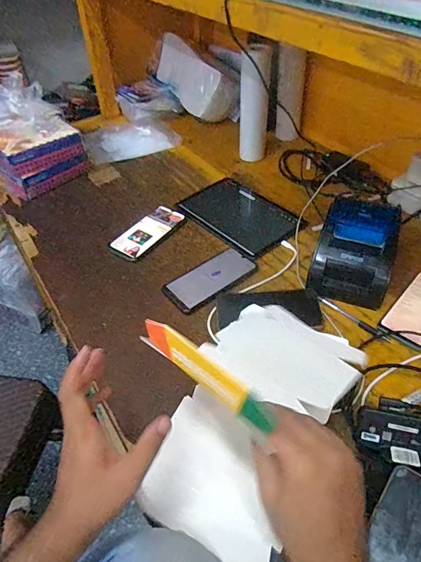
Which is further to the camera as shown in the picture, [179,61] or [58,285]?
[179,61]

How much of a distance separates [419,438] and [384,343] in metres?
0.167

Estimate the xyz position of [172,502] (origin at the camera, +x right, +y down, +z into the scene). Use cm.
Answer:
(-4.5, 25.8, 45.8)

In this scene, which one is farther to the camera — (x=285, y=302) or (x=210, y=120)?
(x=210, y=120)

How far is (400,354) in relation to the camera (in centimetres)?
58.6

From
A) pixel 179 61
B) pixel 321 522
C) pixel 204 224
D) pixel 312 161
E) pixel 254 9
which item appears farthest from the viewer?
pixel 179 61

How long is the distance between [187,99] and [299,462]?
1030 mm

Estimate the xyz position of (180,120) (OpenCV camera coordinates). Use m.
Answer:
(-0.086, -0.456, 1.120)

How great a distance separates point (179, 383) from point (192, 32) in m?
1.021

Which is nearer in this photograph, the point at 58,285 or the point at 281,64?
the point at 58,285

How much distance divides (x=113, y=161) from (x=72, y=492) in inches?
32.70

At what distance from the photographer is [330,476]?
323mm

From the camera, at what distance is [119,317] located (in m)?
0.658

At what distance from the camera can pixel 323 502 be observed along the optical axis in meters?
0.317

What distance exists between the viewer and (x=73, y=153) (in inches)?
36.47

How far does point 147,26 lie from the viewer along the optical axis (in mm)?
1097

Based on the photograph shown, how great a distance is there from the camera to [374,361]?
0.585 metres

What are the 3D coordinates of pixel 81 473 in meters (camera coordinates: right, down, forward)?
(-0.120, 0.179, 0.366)

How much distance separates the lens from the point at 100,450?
1.225 feet

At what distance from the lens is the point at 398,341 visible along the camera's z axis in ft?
1.979

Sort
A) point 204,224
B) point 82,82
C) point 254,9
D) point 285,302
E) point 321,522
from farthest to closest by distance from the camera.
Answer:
1. point 82,82
2. point 204,224
3. point 285,302
4. point 254,9
5. point 321,522

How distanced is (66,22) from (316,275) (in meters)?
1.668

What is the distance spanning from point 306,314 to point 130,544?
40.9cm
